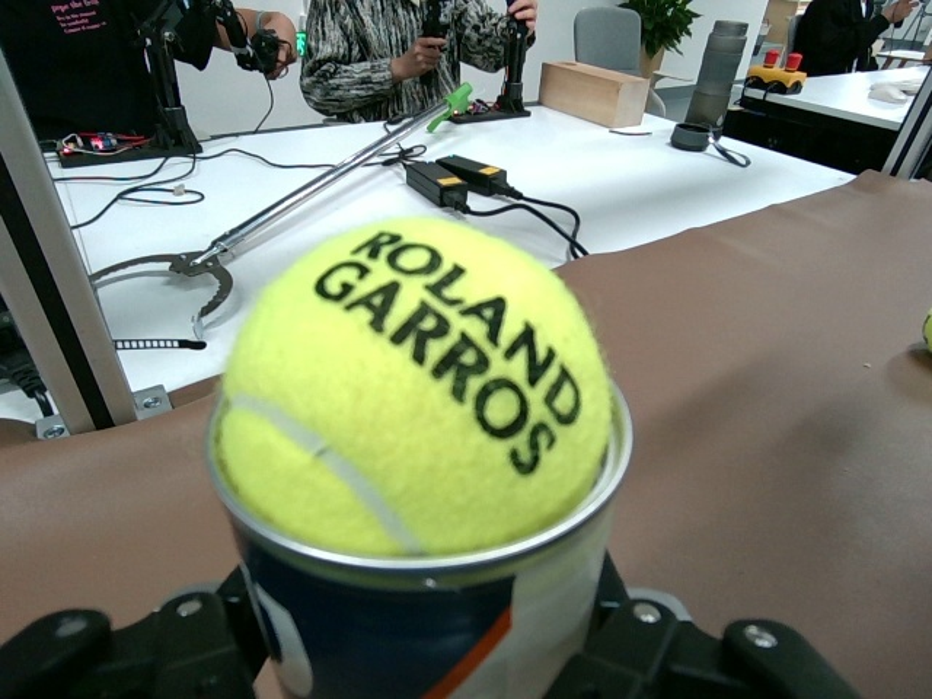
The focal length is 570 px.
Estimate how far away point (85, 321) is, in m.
0.32
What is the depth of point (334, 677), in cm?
9.8
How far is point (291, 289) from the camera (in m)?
0.09
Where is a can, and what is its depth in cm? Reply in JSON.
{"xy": [490, 622], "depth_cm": 8.9}
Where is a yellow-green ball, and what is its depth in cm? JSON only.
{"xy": [415, 408], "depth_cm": 7.8}
